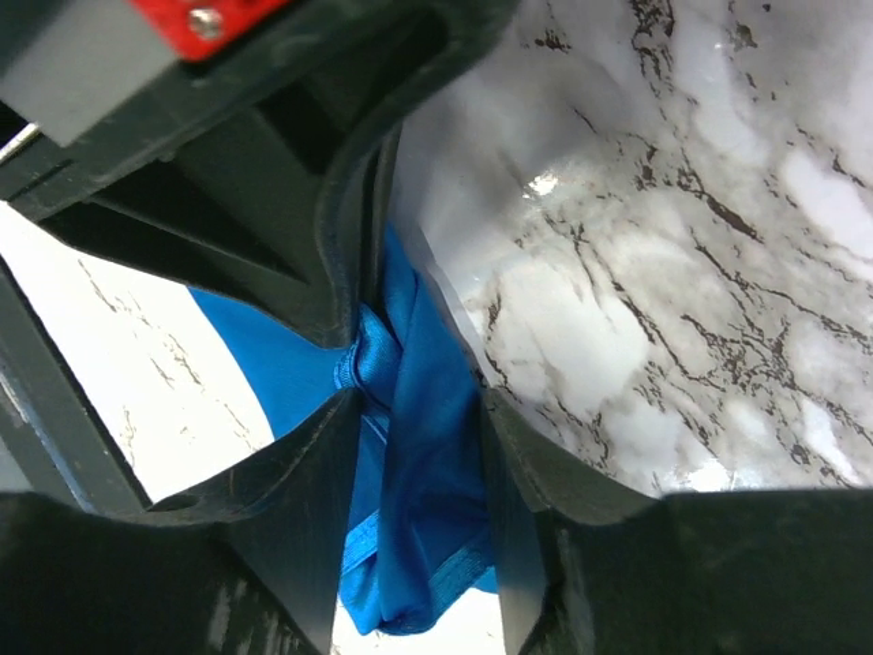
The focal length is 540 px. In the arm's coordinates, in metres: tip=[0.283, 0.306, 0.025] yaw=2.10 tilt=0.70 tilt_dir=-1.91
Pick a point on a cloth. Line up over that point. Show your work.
Cloth: pixel (416, 542)
Spot straight below the gripper: (418, 401)
Error right in the picture ≈ 0.008 m
Error up in the picture ≈ -0.031 m
Picture right, in the arm's axes = (cos(yaw), sin(yaw)) = (cos(2.10), sin(2.10)) = (-0.505, 0.863)
Picture up, in the arm's axes = (-sin(yaw), cos(yaw)) = (-0.863, -0.505)
Move = error right × picture right + error up × picture up = 0.008 × (-0.505, 0.863) + (-0.031) × (-0.863, -0.505) = (0.023, 0.023) m
Goal = tip + move = (0.283, 0.306) + (0.023, 0.023) = (0.306, 0.329) m
Length of the move = √(0.023² + 0.023²) = 0.033 m
Lined up already (within 0.02 m)? 0.033 ≥ 0.02, so no
